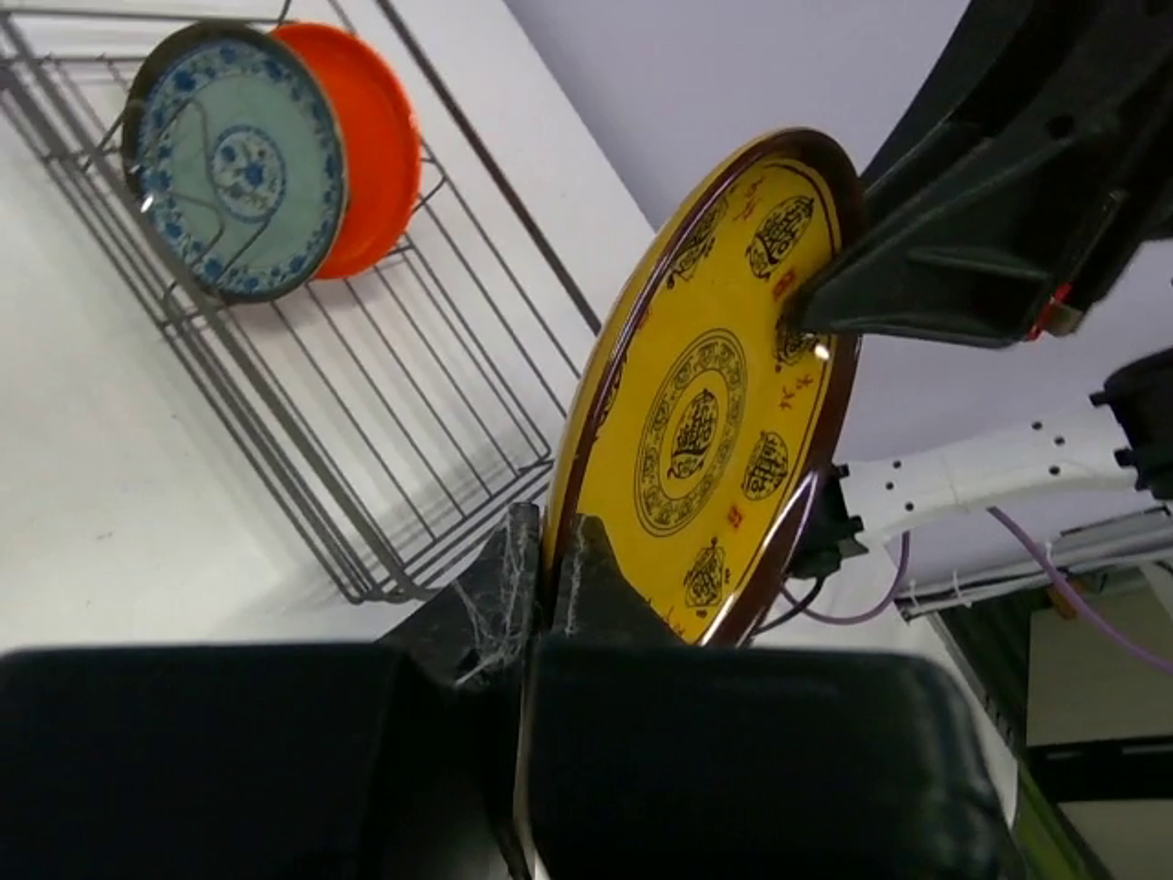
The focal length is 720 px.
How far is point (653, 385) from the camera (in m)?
0.168
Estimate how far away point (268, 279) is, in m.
0.424
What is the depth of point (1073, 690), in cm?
313.2
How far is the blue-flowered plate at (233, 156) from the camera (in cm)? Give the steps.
Actual span ≈ 14.6 cm
Edges: (161, 44), (314, 273)
Span in pixels = √((314 - 161)² + (273 - 44)²) = 275 px
Distance = focal length · actual span / span in pixels = 720 · 14.6 / 275 = 38.2 cm
